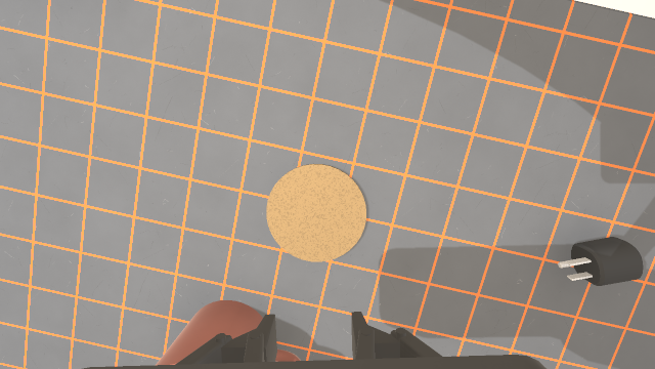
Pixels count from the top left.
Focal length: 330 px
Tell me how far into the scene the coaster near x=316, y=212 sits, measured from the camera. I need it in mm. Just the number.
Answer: 283
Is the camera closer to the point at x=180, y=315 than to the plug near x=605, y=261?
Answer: no
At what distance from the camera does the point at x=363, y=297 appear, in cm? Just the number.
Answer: 29.9
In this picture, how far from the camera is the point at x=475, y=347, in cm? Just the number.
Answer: 30.3
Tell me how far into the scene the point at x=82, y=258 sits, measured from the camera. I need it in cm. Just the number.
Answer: 30.4
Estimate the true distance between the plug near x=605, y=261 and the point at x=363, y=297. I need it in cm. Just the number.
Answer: 19.0
